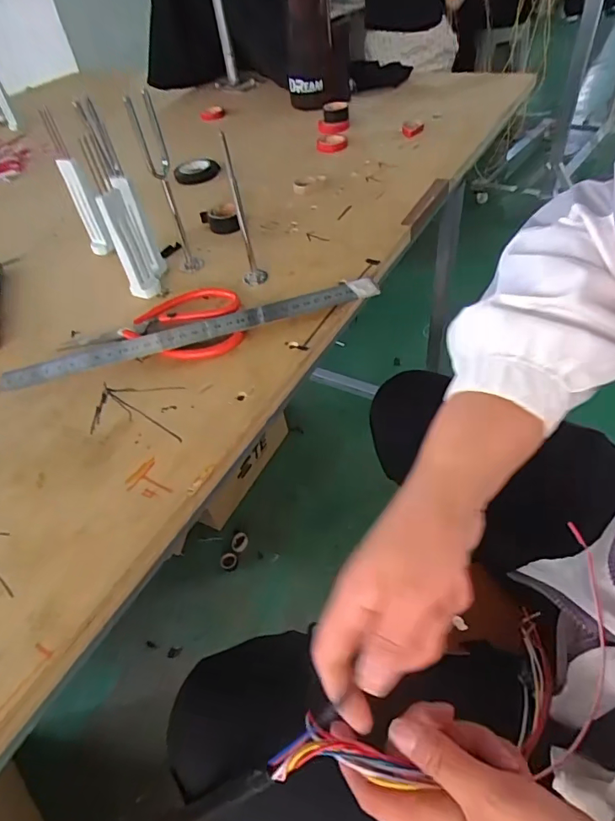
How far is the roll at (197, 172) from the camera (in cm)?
65.4
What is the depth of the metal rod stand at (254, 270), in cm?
42.1
